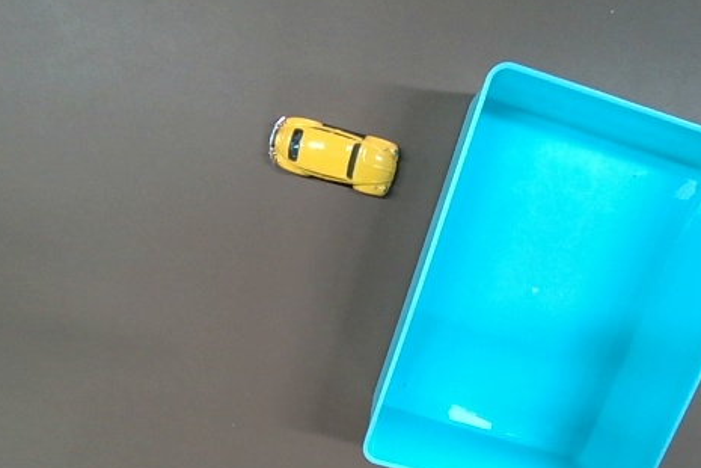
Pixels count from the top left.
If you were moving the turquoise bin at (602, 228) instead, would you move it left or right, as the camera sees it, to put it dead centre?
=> left
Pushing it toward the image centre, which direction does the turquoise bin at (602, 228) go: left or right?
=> left
